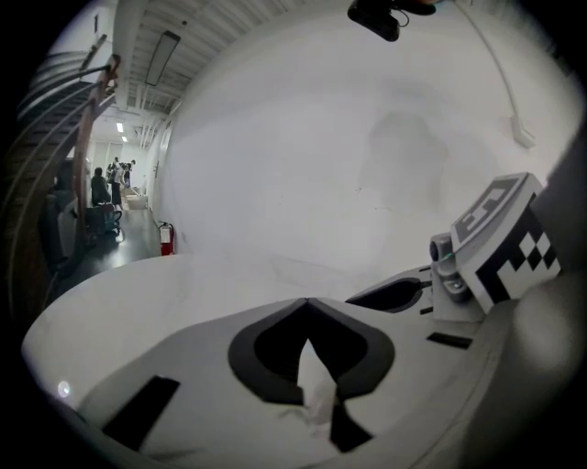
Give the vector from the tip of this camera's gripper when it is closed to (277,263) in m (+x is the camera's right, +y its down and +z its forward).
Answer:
(-0.054, 0.013, 0.178)

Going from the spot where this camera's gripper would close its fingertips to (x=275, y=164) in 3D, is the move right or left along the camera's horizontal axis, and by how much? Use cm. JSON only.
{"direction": "left", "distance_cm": 9.1}

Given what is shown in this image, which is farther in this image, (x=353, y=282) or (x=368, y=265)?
(x=368, y=265)

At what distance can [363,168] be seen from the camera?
1.086 feet

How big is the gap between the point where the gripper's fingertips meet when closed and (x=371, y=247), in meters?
0.288

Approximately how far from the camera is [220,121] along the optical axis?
2.015 ft

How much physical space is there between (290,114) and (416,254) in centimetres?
60.1

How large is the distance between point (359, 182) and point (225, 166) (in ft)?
1.991

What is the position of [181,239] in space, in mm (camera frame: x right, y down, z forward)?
(-905, 54, 869)

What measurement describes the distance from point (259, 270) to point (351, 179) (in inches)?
12.71

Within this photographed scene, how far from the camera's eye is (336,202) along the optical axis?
1.220 ft

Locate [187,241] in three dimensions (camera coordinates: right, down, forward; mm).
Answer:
(-779, 62, 809)

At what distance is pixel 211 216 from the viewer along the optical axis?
25.46 inches

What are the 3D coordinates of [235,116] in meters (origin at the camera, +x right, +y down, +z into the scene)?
(-0.331, -0.604, 0.552)

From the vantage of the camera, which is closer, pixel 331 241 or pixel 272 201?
pixel 331 241

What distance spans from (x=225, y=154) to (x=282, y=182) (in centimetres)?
41.2

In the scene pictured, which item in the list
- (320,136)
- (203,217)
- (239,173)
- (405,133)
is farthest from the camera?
(203,217)

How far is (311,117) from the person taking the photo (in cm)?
37.9

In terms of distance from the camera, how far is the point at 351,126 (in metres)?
0.329

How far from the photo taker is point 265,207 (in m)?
0.482

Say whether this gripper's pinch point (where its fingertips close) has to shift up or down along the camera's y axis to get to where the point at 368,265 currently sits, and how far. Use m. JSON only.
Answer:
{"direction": "down", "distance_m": 0.033}

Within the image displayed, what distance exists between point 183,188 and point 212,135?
0.463 m

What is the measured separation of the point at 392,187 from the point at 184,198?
119.4cm

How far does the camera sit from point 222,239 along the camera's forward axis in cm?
60.7

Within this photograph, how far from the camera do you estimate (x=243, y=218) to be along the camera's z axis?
535 millimetres

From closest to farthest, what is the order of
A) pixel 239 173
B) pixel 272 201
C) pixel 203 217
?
1. pixel 272 201
2. pixel 239 173
3. pixel 203 217

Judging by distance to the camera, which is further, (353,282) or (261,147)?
(261,147)
